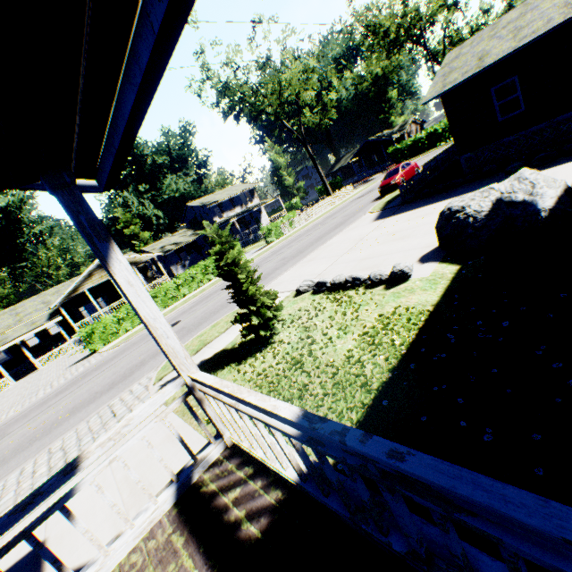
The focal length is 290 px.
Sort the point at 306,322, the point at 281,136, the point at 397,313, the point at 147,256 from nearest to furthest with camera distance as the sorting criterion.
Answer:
the point at 397,313
the point at 306,322
the point at 147,256
the point at 281,136

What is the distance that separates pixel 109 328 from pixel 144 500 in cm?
1898

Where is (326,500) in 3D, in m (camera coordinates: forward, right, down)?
(2.24, 0.32, 1.68)

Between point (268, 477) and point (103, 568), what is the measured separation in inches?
67.7

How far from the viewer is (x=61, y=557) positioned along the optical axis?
179 inches

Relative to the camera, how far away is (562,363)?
3.57 metres

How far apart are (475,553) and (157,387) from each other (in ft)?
29.3

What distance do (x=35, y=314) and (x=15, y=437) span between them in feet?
76.5

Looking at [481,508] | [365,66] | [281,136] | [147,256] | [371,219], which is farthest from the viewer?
[365,66]

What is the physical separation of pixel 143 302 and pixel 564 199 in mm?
8773

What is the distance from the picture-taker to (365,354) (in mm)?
5559

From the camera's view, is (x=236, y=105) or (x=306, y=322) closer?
(x=306, y=322)

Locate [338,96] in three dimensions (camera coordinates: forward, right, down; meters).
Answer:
(70.50, 12.89, -46.60)

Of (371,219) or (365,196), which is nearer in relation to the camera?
(371,219)

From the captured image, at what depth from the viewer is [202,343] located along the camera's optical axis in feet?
35.0

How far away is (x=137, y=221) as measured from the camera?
176 feet

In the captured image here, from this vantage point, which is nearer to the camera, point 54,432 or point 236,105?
point 54,432

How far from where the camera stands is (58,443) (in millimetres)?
8641

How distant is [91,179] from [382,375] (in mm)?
5007

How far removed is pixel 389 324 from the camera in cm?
618

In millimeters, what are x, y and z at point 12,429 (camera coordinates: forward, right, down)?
(12484, -11919, 6262)

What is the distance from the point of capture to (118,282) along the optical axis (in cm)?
293

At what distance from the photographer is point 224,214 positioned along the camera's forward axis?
1850 inches
